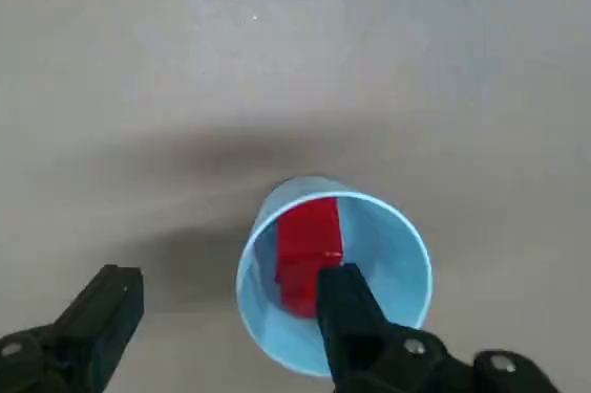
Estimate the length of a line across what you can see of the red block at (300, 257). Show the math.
Real size: about 3.0 cm
Opposite edges: (277, 257), (341, 257)
Apparent size = 341 - 277 = 64 px
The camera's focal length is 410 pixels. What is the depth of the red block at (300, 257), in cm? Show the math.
Depth = focal length * real size / apparent size = 410 * 3.0 / 64 = 19.2 cm
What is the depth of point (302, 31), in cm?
22.7
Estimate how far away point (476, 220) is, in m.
0.242
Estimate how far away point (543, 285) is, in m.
0.247
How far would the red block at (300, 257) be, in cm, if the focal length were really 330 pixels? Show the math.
Depth = focal length * real size / apparent size = 330 * 3.0 / 64 = 15.5 cm
